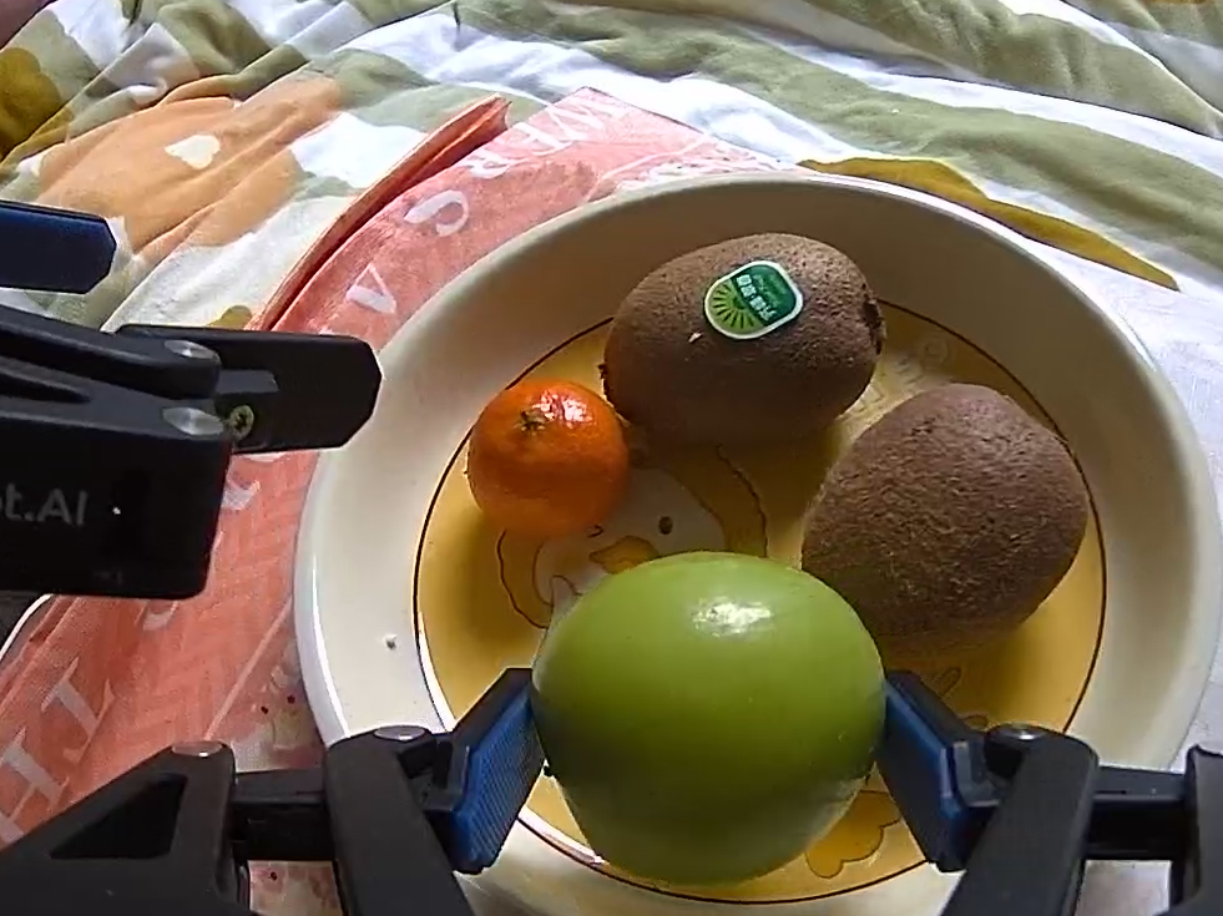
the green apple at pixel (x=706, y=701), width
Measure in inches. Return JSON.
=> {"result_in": 1.9}
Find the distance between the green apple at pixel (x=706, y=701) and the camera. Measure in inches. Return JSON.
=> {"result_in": 4.5}
